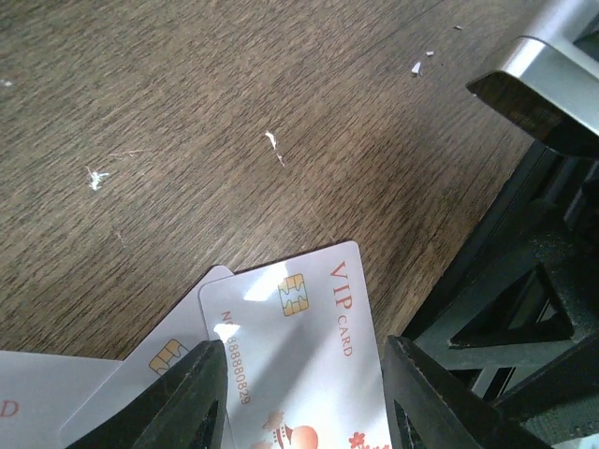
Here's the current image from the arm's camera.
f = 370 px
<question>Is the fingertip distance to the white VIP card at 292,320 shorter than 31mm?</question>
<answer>Yes.</answer>
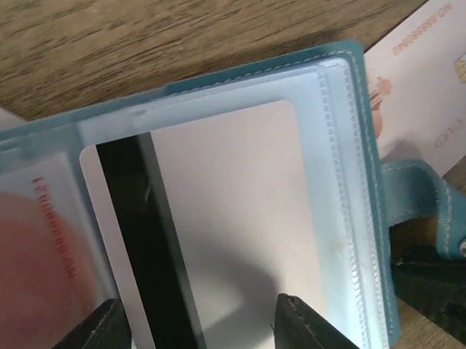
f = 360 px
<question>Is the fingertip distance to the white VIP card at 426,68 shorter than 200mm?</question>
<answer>Yes.</answer>
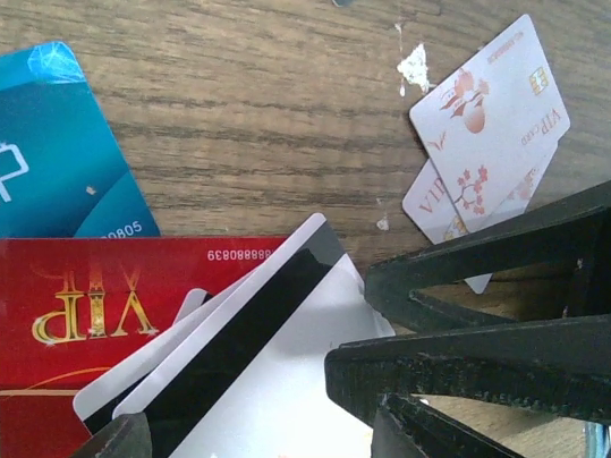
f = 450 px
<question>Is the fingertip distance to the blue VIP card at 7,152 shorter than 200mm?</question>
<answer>Yes.</answer>
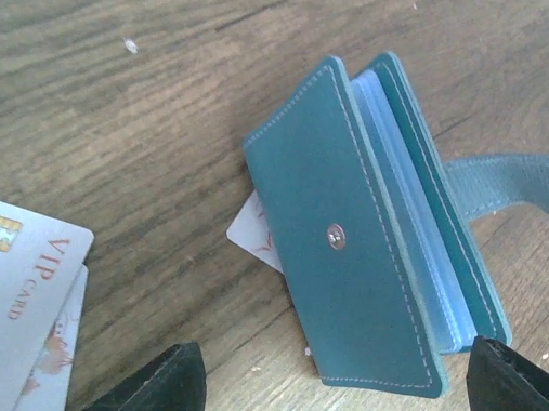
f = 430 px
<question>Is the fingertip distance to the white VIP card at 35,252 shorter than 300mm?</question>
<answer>Yes.</answer>
